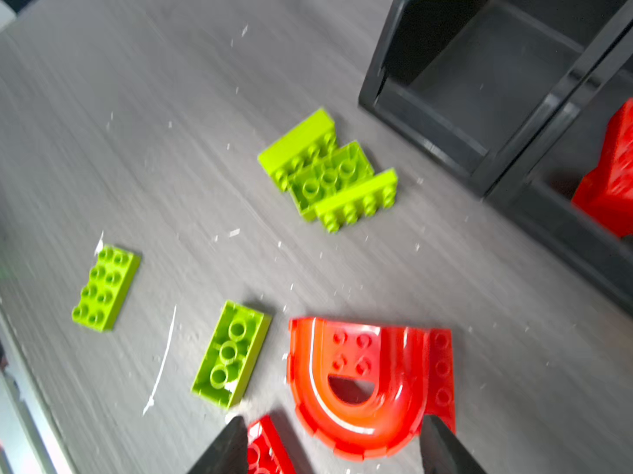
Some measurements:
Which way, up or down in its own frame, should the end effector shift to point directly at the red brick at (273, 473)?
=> down
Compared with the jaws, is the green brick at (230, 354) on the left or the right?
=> left
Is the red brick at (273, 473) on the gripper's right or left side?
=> left
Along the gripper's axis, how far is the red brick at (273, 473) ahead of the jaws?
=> approx. 0.051m
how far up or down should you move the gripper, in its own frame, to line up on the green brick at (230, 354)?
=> down: 0.066m
